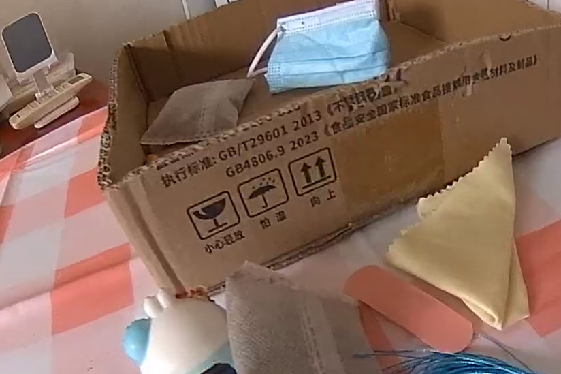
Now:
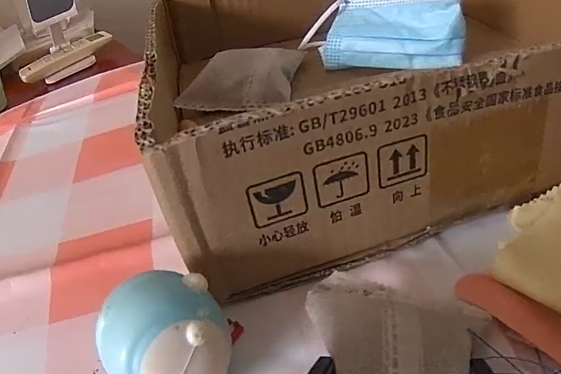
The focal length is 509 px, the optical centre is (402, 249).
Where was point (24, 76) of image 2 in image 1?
[15, 123]
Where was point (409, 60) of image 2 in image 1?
[341, 76]
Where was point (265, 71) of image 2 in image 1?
[215, 103]
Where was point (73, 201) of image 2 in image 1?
[65, 234]
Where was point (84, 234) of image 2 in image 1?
[75, 260]
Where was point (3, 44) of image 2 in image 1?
out of view
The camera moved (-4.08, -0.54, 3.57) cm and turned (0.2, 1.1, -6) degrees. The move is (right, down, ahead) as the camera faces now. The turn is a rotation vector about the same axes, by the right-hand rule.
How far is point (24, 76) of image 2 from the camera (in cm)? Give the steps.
Same point in image 1: (15, 123)
Lens distortion: too large to triangulate
Depth by eye ≈ 47.5 cm
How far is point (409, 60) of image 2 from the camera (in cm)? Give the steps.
Same point in image 1: (341, 76)
Lens distortion: too large to triangulate
Depth by eye ≈ 29.8 cm
